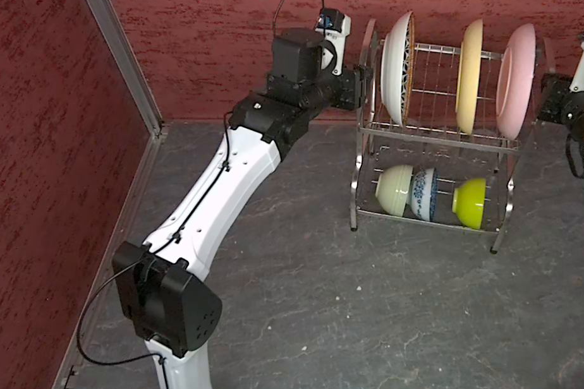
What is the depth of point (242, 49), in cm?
107.9
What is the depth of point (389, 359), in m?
0.85
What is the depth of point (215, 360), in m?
0.85
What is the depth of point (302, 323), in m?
0.90
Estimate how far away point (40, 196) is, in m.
0.82
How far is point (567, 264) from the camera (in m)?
0.98
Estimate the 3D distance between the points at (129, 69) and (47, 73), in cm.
27.7
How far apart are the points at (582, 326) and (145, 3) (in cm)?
112.6
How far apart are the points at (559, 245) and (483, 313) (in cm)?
24.6
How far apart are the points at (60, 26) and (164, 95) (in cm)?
34.0
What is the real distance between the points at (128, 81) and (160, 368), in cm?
79.4
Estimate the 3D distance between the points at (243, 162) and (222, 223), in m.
0.07
